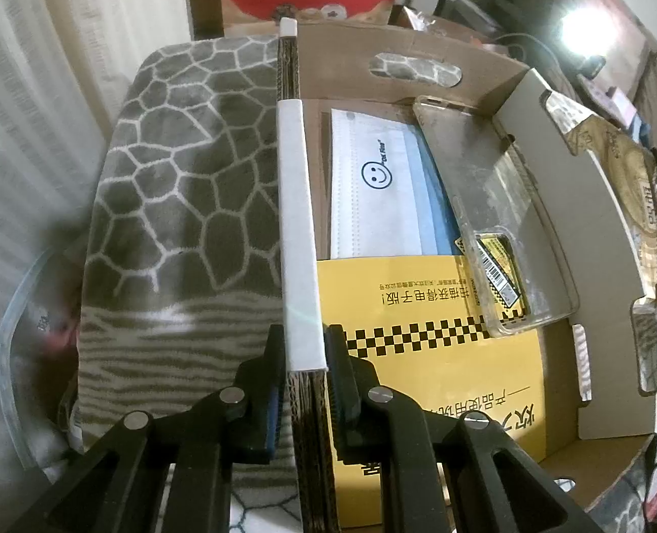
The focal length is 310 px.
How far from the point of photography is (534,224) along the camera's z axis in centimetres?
19.8

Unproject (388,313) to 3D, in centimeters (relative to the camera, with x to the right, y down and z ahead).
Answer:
(3.1, 2.4, 15.6)

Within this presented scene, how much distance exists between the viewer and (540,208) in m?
0.207

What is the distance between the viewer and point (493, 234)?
0.610 ft

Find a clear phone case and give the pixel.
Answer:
(495, 214)

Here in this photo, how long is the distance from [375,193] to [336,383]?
0.423ft

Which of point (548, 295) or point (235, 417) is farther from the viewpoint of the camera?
point (548, 295)

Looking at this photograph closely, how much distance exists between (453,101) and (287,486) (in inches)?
12.43

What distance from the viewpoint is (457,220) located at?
0.606ft

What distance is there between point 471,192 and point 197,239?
0.179m

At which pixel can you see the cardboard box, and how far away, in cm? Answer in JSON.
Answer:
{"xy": [556, 204], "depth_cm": 19.9}

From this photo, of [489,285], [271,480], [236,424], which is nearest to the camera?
[236,424]

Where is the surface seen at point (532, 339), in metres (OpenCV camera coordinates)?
(0.132, 0.047, 0.165)

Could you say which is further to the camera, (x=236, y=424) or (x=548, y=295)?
(x=548, y=295)

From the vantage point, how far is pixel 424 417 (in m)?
0.066

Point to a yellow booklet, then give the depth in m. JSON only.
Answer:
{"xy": [434, 366], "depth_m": 0.149}

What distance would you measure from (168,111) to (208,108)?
32 millimetres

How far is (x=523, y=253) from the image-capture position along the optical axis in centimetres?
18.5

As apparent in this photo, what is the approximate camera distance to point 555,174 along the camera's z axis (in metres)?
0.200

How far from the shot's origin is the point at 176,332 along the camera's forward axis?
14.3 cm
